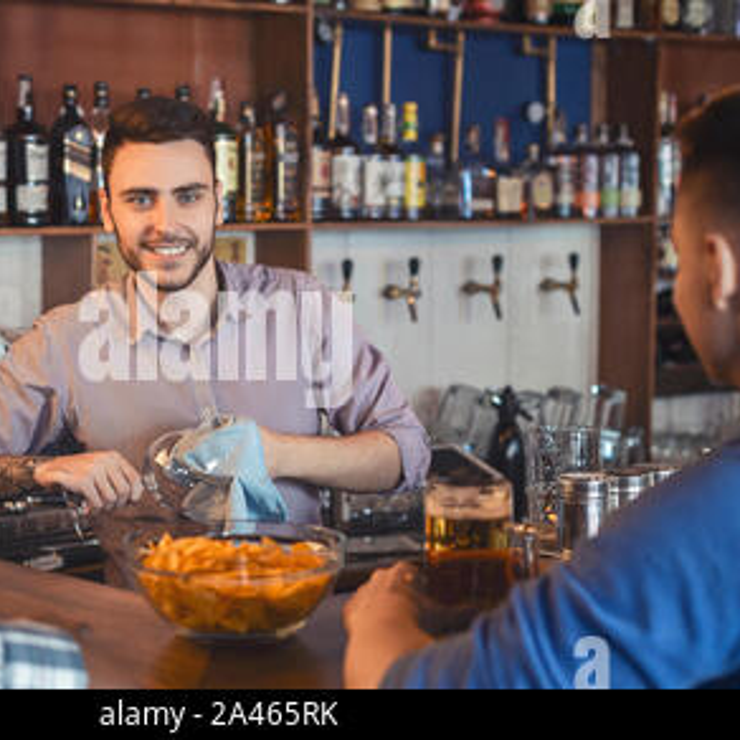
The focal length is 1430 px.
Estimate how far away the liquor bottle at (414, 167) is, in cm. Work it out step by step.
Edges: (410, 100), (415, 220)
Physical size ≈ 33.2 cm
Size in pixels = √((415 - 410)² + (220 - 100)²) = 120 px
Distance = focal length · physical size / size in pixels = 1430 · 33.2 / 120 = 395.6 cm
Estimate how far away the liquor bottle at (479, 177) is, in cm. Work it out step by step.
Edges: (477, 124), (477, 218)
Physical size ≈ 27.1 cm
Size in pixels = 218 - 124 = 94 px
Distance = focal length · physical size / size in pixels = 1430 · 27.1 / 94 = 412.3 cm
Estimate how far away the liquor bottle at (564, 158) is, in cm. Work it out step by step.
Edges: (562, 112), (561, 218)
Physical size ≈ 31.5 cm
Size in pixels = √((562 - 561)² + (218 - 112)²) = 106 px
Distance = focal length · physical size / size in pixels = 1430 · 31.5 / 106 = 425.0 cm
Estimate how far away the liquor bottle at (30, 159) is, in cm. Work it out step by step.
Edges: (25, 74), (29, 226)
Physical size ≈ 35.1 cm
Size in pixels = √((29 - 25)² + (226 - 74)²) = 152 px
Distance = focal length · physical size / size in pixels = 1430 · 35.1 / 152 = 330.2 cm
